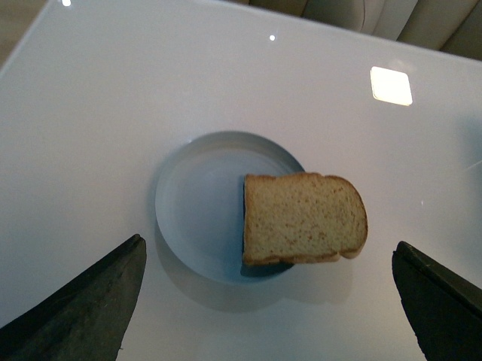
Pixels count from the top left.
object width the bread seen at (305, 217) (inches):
6
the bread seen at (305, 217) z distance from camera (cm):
35
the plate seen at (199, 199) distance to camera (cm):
38
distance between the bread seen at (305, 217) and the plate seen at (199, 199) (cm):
13
